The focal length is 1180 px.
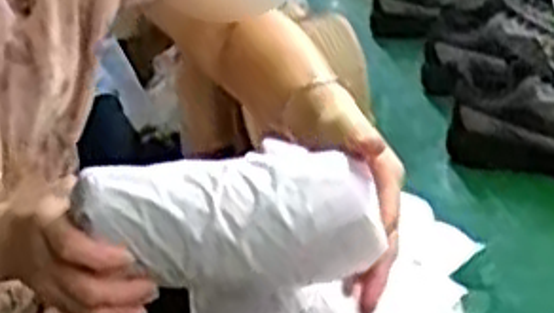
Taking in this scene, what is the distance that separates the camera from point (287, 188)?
2.592 feet

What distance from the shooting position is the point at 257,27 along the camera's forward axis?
97.7 centimetres

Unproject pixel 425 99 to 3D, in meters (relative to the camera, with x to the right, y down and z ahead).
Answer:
(0.227, -0.087, 1.803)

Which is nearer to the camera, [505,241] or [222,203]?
[222,203]

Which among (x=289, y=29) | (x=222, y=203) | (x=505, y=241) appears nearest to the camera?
(x=222, y=203)

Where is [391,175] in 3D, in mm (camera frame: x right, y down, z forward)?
(81, 13, 833)

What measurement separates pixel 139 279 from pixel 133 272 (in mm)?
11

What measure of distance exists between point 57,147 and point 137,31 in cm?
170.5

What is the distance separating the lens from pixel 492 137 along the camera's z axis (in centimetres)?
147.7

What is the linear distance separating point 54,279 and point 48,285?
0.022 metres

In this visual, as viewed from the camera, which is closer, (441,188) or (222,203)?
(222,203)

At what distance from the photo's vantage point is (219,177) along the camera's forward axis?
2.593 ft

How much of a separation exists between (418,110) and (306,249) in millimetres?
990

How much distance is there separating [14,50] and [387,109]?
79.9 cm

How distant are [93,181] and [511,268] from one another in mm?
634

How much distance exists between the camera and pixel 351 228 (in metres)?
0.782

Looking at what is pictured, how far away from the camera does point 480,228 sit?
133.1 centimetres

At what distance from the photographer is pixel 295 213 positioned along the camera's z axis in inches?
30.78

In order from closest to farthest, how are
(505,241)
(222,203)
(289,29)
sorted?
(222,203)
(289,29)
(505,241)

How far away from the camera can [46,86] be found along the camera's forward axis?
39.13 inches

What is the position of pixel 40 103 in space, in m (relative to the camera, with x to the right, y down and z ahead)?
(-0.202, -0.045, 0.996)

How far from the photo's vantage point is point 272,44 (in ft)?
3.235
